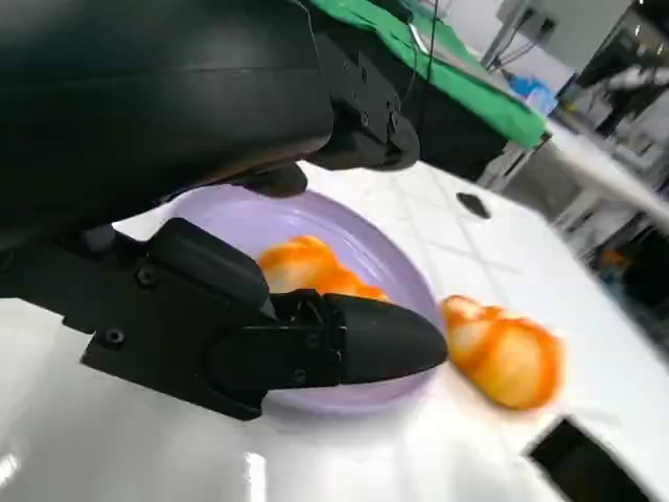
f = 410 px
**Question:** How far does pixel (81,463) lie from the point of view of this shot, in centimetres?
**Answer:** 16.3 centimetres

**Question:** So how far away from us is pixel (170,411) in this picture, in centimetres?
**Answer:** 19.5 centimetres

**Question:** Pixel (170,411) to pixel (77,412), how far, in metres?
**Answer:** 0.038 metres

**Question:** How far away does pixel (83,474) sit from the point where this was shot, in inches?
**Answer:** 6.3 inches

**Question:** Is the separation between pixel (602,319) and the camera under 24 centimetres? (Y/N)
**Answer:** N

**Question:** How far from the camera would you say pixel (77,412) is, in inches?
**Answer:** 6.9 inches

